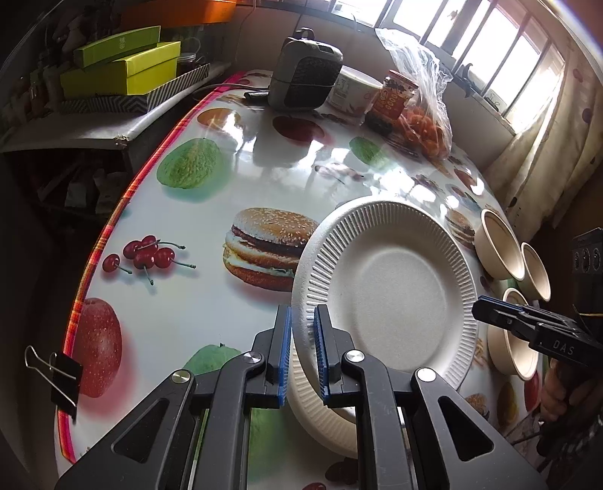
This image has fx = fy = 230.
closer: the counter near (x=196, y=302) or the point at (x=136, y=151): the counter near (x=196, y=302)
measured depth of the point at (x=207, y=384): 6.7 cm
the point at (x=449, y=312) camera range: 16.8 cm
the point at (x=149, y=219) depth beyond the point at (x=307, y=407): 5.5 cm
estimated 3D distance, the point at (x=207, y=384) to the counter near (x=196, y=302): 10.2 cm
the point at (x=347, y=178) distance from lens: 28.2 cm
